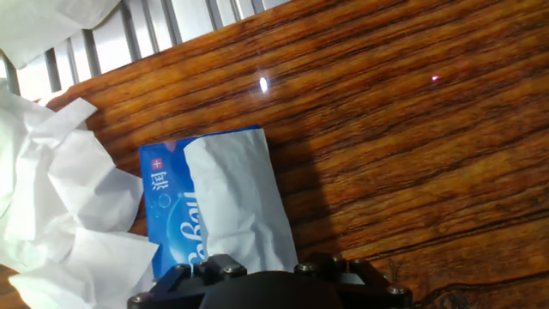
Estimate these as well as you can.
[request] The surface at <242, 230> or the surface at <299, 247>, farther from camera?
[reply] The surface at <299, 247>
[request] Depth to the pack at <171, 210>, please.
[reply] 28.1 cm
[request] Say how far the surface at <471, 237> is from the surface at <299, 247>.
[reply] 13.4 cm
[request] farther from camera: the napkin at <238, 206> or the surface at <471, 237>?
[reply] The surface at <471, 237>
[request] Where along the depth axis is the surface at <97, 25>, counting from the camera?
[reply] 36.5 cm
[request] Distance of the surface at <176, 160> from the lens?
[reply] 28.5 cm
